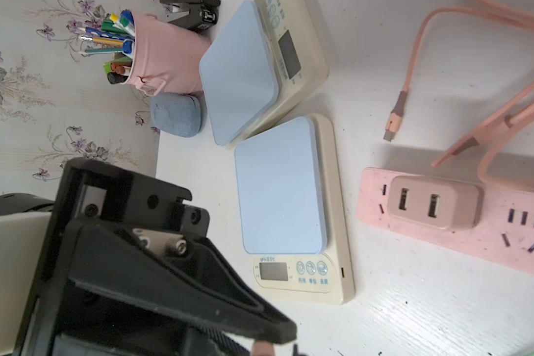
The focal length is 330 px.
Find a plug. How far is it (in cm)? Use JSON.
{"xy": [432, 202], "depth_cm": 19.8}
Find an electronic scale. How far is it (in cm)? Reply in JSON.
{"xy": [285, 161], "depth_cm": 33.3}
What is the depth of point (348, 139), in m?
0.32
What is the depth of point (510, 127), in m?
0.22
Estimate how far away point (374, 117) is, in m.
0.30
